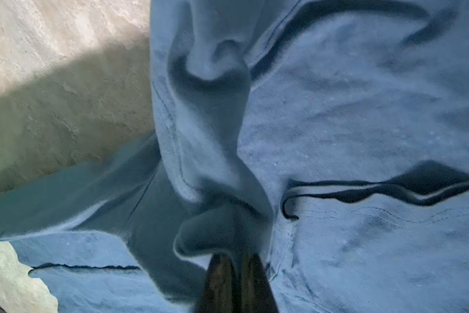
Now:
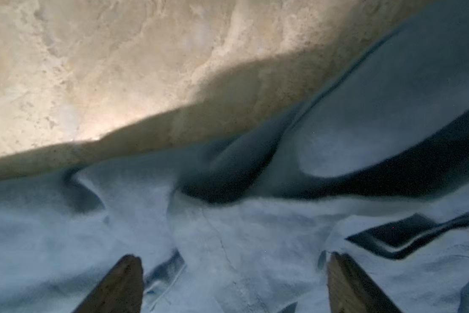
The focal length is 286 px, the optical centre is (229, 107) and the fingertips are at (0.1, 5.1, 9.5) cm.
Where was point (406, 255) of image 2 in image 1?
[436, 202]
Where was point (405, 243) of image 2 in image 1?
[434, 192]
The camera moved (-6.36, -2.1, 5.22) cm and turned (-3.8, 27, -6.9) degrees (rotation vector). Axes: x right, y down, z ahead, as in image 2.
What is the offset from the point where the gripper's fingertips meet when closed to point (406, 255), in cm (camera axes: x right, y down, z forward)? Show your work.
Match in image 1: (436, 202)
Lens distortion: small
Corrected for the turn = (436, 202) rotated by (3.8, -27, 6.9) degrees = (263, 179)
Disparity in x = 263 − 406 = -143 px
Pixels from centre = 263 − 229 = 34 px
Depth = (focal length × move right − pixels from centre × move ahead) ÷ disparity = (286 × (-6.36) − 34 × 5.22) ÷ (-143) = (-1818.96 − 177.48) ÷ (-143) = -1996.44 ÷ (-143) = 14.0 cm
Right of the camera ≈ 8.7 cm
Down from the camera ≈ 6.8 cm
Offset = (right, down, depth) − fingertips = (8.7, 6.8, 14.0) − (0.1, 5.1, 9.5) = (8.6, 1.7, 4.5) cm
Between the fingers? no
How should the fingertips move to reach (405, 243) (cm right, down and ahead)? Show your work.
Match in image 1: (434, 192)
Lens distortion: small
Corrected for the turn = (434, 192) rotated by (3.8, -27, 6.9) degrees = (263, 171)
Disparity in x = 263 − 405 = -142 px
Pixels from centre = 263 − 229 = 34 px
Depth = (focal length × move right − pixels from centre × move ahead) ÷ disparity = (286 × (-6.36) − 34 × 5.22) ÷ (-142) = (-1818.96 − 177.48) ÷ (-142) = -1996.44 ÷ (-142) = 14.1 cm
Right of the camera ≈ 8.7 cm
Down from the camera ≈ 6.3 cm
Offset = (right, down, depth) − fingertips = (8.7, 6.3, 14.1) − (0.1, 5.1, 9.5) = (8.6, 1.2, 4.6) cm
Between the fingers? no
